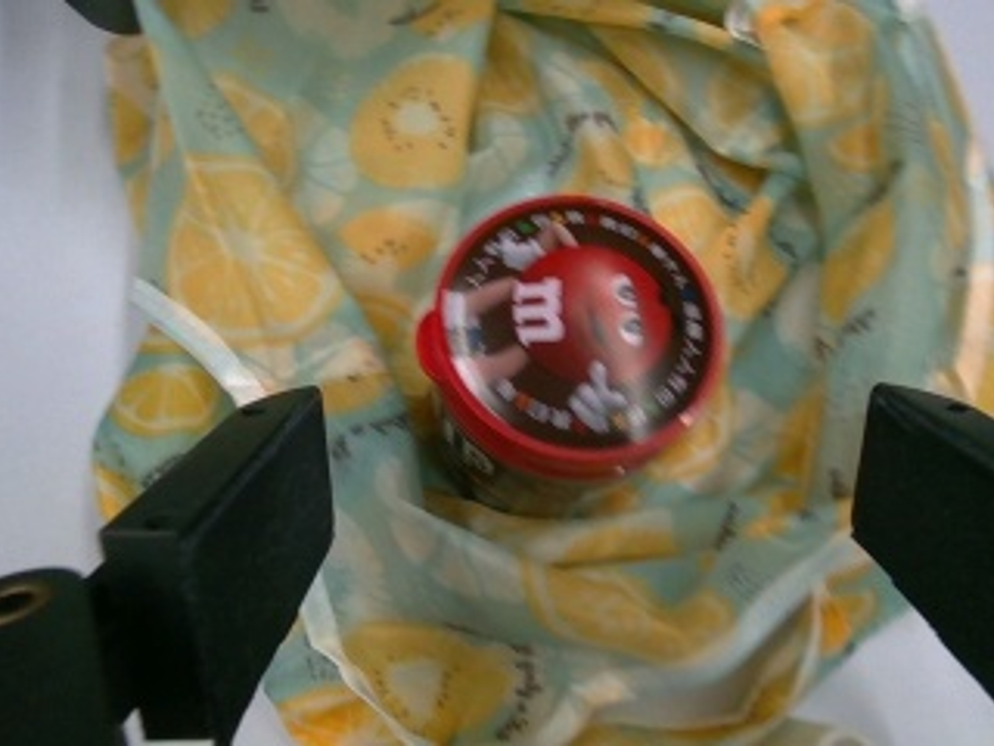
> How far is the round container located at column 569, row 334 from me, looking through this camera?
Somewhere near 14.1 cm.
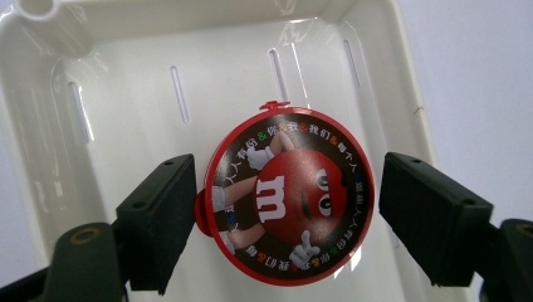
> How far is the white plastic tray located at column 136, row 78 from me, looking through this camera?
Somewhere near 16.0 cm.
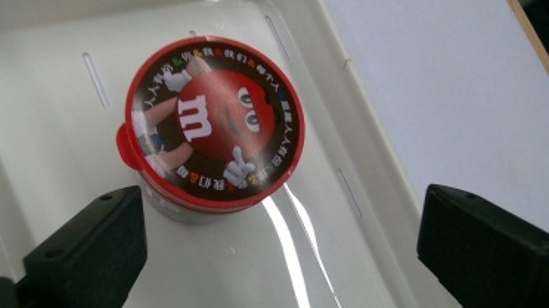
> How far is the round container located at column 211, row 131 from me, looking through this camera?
Somewhere near 10.9 cm.
